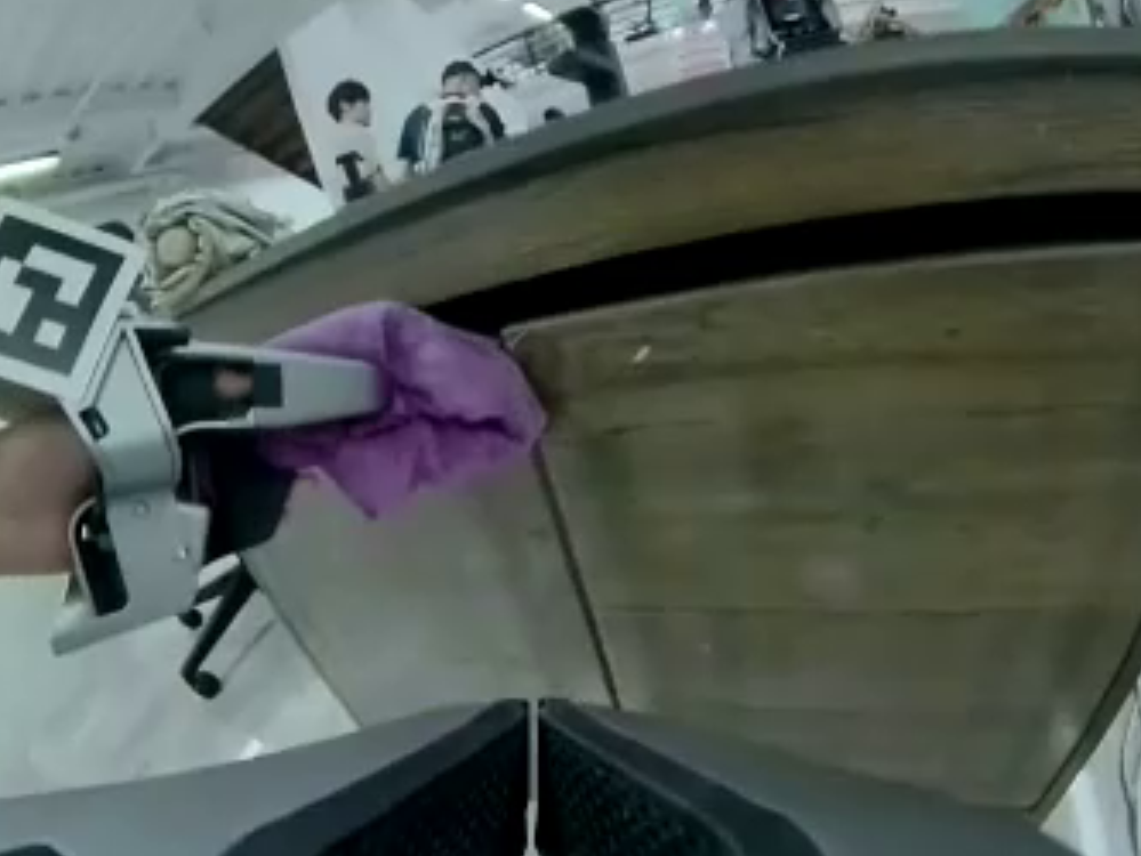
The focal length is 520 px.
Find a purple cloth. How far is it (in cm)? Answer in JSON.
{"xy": [464, 419], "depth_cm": 27.1}
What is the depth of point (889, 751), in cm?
31.5
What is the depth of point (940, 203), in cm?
16.5
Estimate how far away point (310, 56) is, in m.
2.919
